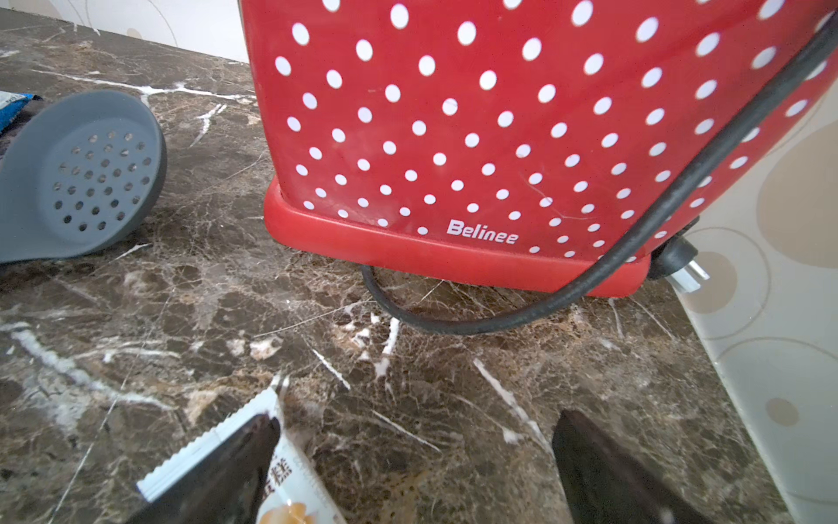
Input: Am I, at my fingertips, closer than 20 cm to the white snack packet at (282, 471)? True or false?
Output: True
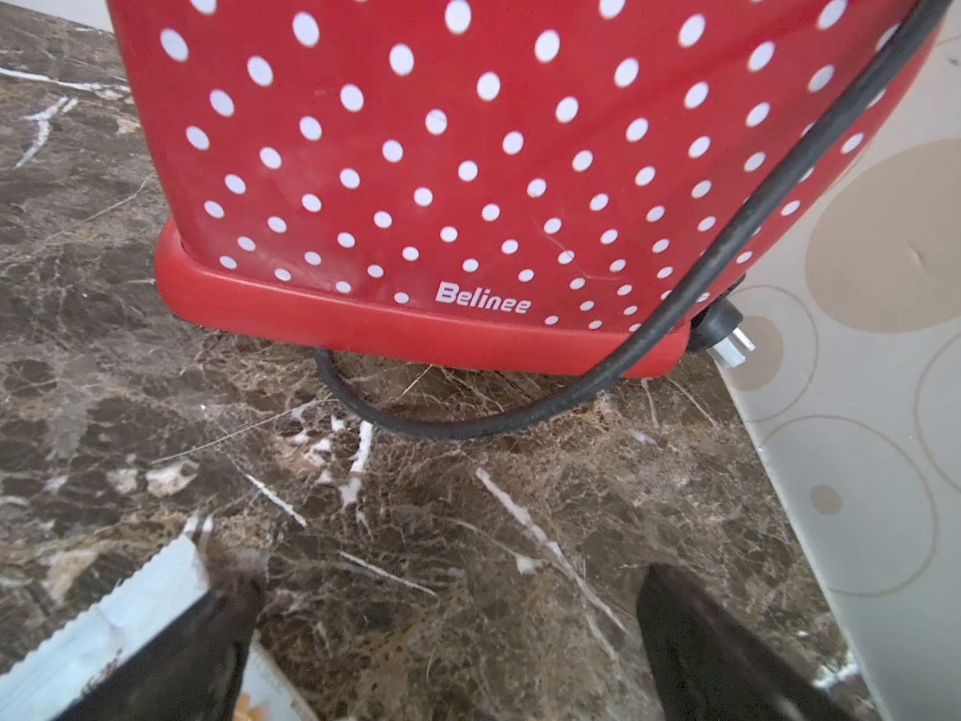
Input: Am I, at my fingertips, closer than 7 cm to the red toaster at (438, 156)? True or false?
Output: False
